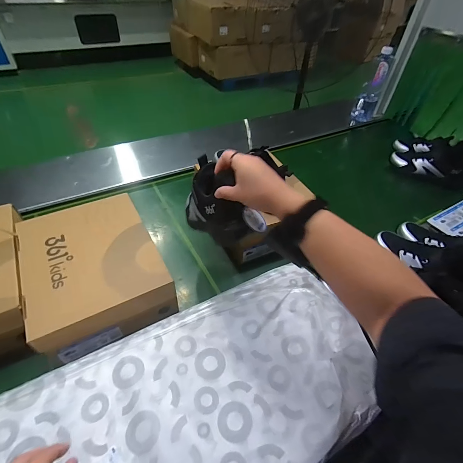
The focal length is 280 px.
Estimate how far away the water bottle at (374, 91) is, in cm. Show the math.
Endpoints: (385, 45), (357, 125)
Real span ≈ 33.6 cm
Apparent span = sqrt((385 - 357)^2 + (125 - 45)^2) = 85 px
Distance = focal length * real span / apparent span = 280 * 33.6 / 85 = 110.7 cm
